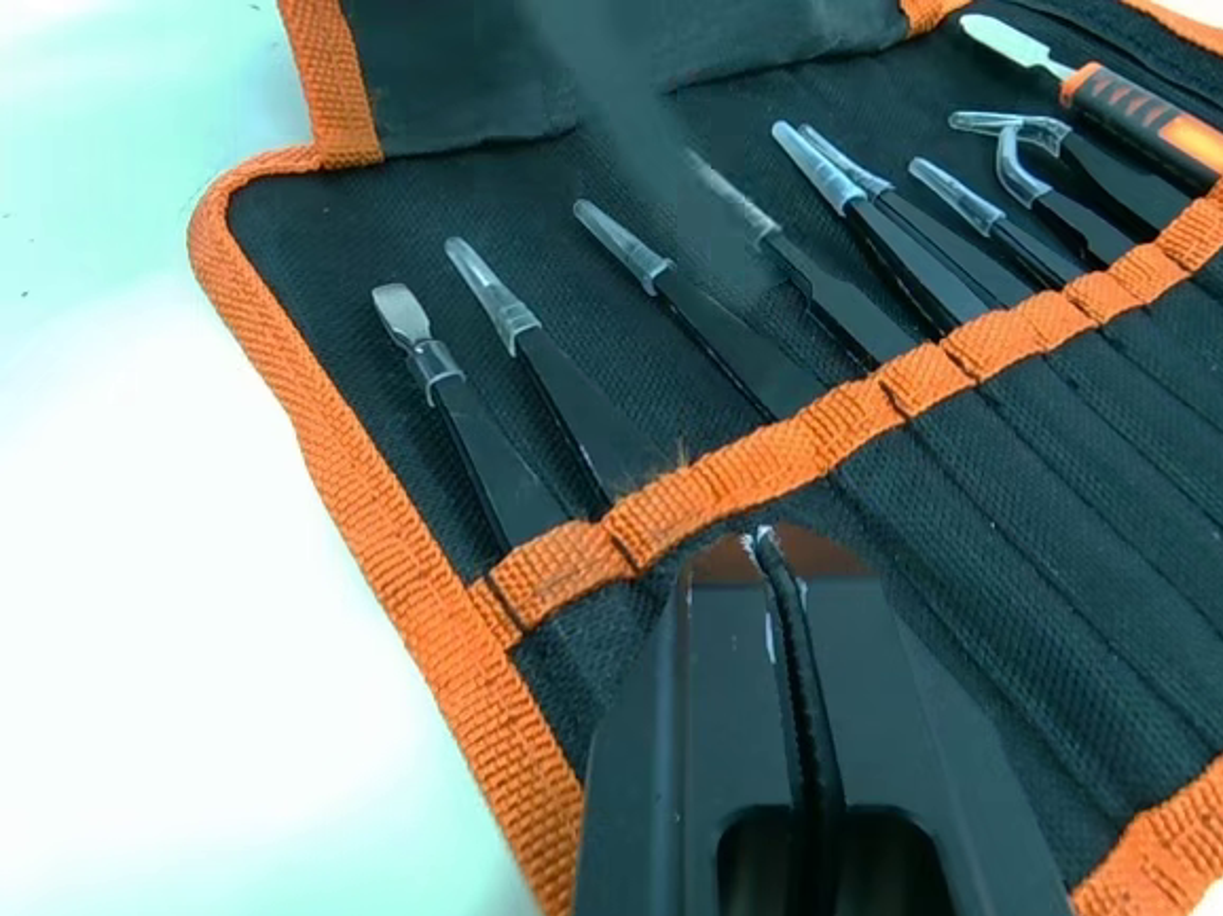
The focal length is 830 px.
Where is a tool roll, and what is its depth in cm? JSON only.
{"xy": [1103, 474], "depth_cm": 12.5}
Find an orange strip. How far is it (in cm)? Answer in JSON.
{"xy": [350, 142], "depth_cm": 14.3}
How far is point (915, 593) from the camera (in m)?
0.110
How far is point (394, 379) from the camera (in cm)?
12.4
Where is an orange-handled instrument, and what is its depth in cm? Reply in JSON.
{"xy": [1122, 106], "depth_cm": 17.3}
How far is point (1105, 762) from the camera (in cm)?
9.8
